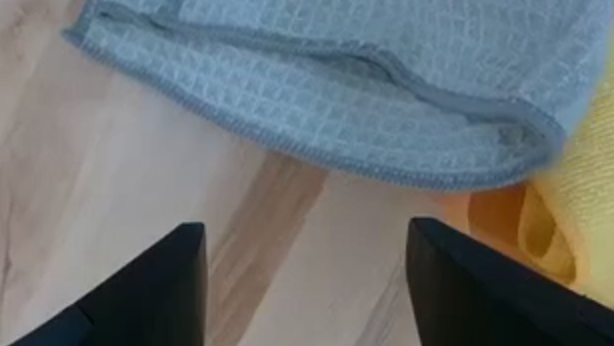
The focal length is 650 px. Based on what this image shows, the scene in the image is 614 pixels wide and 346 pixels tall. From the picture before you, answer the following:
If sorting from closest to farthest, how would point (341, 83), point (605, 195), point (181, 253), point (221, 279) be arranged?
point (181, 253)
point (605, 195)
point (341, 83)
point (221, 279)

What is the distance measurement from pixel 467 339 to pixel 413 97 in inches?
6.59

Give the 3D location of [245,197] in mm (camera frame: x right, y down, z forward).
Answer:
(-27, 10, 274)

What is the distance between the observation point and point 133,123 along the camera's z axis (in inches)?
10.54

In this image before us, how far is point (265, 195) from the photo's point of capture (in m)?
0.28

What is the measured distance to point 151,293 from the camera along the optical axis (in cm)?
7.6

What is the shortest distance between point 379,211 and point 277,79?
2.86 inches

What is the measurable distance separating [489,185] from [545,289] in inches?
6.18

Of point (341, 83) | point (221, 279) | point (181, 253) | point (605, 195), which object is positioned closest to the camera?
point (181, 253)

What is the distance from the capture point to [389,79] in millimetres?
248

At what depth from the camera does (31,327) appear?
0.27 meters

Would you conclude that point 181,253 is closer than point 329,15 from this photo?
Yes

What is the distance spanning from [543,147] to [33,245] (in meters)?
0.20

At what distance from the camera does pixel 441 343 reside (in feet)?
0.31

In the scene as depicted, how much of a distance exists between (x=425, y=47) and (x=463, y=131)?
3.4 centimetres

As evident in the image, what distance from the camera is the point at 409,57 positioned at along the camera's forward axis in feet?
0.80

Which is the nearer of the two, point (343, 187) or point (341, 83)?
point (341, 83)

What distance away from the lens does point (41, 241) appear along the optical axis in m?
0.27

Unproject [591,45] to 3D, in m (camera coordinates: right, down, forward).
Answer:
(0.088, -0.041, 0.210)

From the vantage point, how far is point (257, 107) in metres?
0.25

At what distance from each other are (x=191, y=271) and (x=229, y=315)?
196 millimetres

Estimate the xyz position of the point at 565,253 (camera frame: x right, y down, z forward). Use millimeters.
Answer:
(85, 26, 227)
